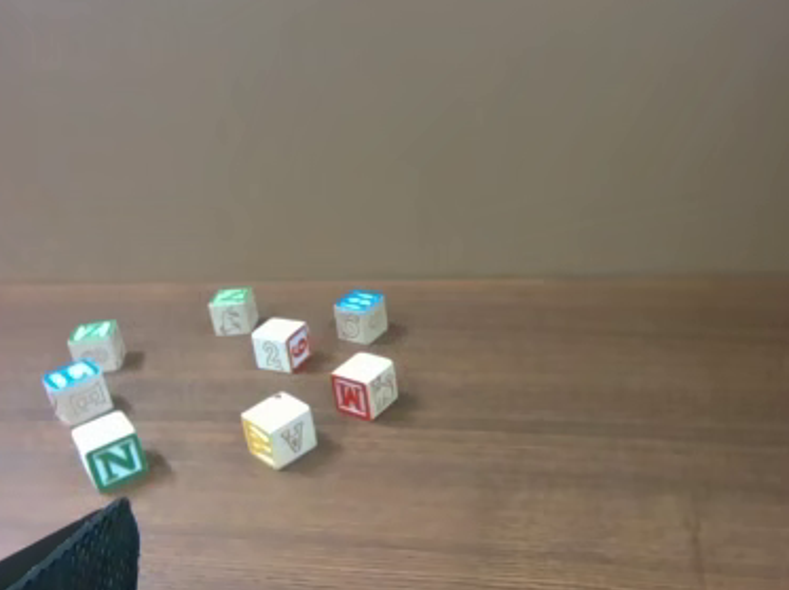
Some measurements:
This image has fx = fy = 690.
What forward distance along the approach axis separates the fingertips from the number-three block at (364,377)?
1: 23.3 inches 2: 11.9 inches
2
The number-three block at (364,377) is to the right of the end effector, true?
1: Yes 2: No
2
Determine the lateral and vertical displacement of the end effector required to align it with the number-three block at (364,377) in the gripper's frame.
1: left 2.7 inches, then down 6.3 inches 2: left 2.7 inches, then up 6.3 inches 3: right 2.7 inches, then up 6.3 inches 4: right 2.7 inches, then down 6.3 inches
1
